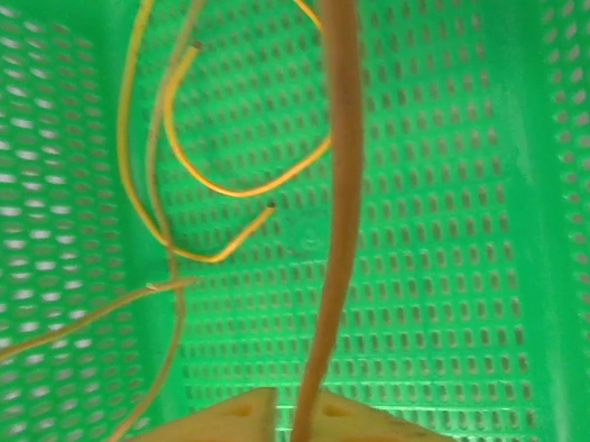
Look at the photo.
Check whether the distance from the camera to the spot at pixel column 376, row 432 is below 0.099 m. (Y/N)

Y

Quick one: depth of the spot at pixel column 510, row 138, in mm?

Approx. 176 mm

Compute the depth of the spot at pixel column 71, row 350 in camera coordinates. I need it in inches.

Approx. 8 in

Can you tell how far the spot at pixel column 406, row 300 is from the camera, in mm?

Approx. 194 mm

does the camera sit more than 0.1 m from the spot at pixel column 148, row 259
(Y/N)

Y

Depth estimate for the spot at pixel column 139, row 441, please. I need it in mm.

Approx. 66 mm

